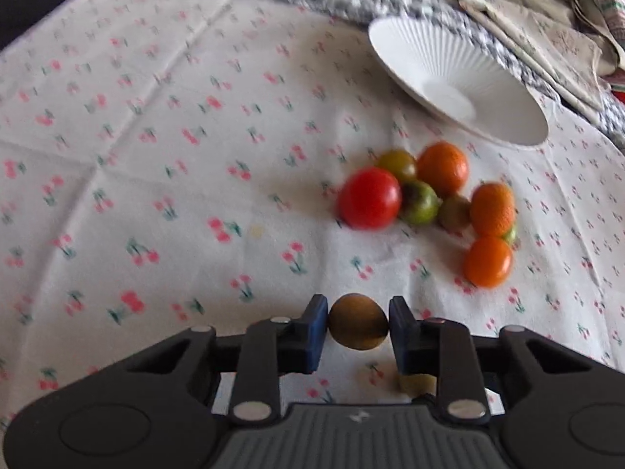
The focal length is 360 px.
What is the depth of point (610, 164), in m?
0.44
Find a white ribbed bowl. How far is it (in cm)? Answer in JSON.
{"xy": [449, 76], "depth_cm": 39.6}
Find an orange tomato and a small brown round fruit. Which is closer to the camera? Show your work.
Orange tomato: at (441, 166), depth ≈ 24.8 cm
Small brown round fruit: at (356, 318), depth ≈ 13.7 cm
Depths: 13.7 < 24.8
Closer: small brown round fruit
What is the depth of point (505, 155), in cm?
35.1
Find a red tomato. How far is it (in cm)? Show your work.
Pixel: (370, 197)
Edges: (338, 198), (400, 198)
Apparent size = 400 - 338 = 62 px
Actual size ≈ 3.7 cm
Distance from the camera = focal length · actual size / apparent size = 360 · 3.7 / 62 = 21.5 cm
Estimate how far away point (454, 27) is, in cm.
43.7
